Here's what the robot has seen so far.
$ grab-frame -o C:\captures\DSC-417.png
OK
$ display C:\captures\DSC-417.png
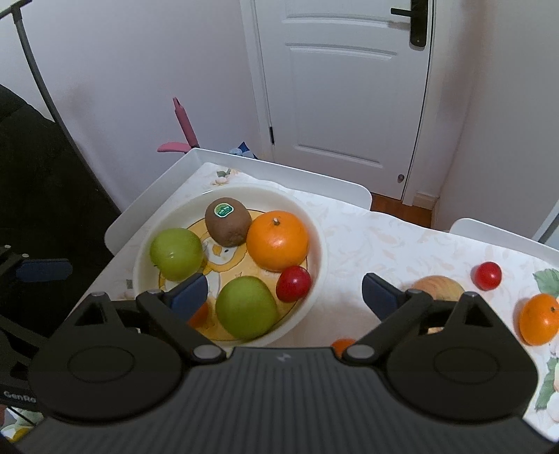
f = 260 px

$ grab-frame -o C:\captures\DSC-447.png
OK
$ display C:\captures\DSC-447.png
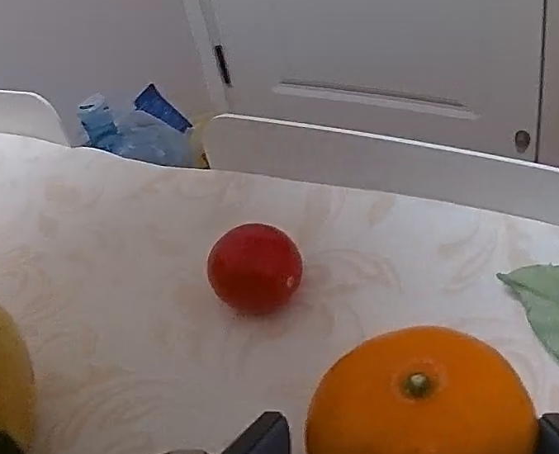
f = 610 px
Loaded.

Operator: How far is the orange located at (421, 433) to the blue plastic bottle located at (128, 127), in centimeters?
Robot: 98.3
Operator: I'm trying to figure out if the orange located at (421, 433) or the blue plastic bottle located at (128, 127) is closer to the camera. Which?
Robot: orange
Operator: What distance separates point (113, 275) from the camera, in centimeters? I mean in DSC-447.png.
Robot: 24.8
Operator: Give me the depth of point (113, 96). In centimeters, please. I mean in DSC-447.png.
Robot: 130.0
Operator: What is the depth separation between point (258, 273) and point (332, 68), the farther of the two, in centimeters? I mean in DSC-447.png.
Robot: 112.0
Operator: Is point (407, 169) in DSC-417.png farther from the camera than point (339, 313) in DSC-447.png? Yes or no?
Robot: Yes
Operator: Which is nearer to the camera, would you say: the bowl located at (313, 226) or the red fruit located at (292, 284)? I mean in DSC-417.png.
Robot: red fruit
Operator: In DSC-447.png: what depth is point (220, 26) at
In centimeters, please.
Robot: 140.3
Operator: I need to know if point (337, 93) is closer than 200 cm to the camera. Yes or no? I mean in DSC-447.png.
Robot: Yes
